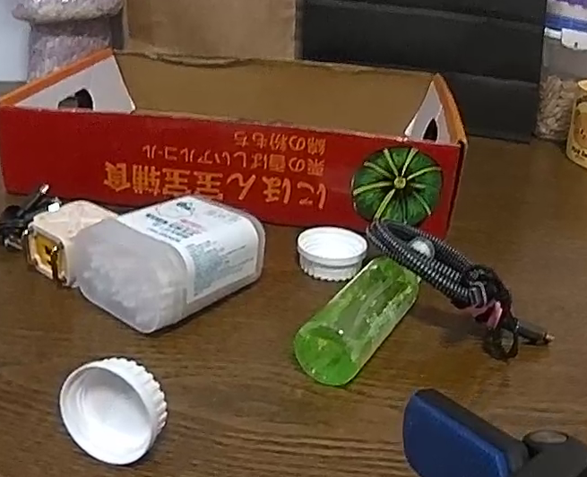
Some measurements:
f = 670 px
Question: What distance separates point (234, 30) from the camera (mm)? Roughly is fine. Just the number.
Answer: 722

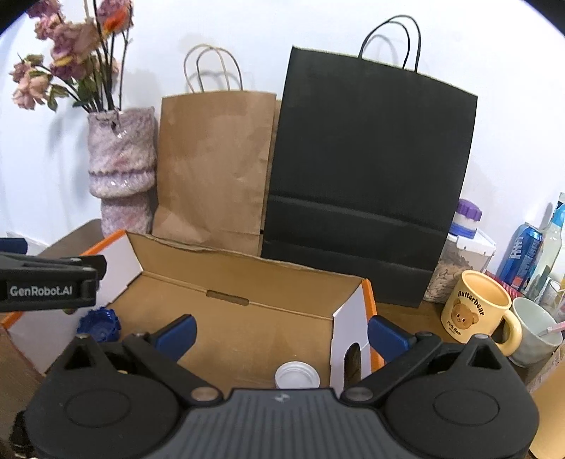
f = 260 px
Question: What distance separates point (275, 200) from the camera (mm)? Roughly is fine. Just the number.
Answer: 337

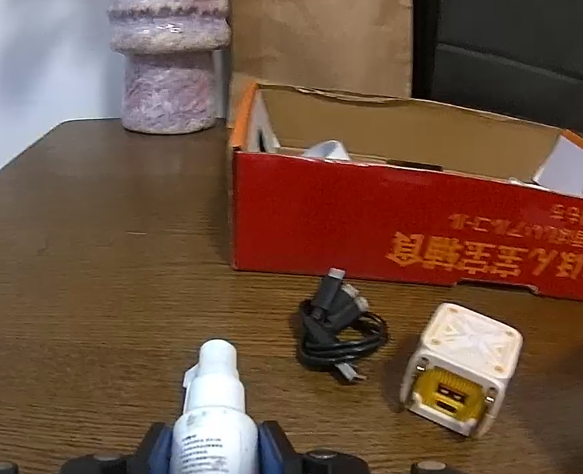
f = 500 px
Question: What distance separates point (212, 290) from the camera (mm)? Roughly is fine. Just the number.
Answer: 264

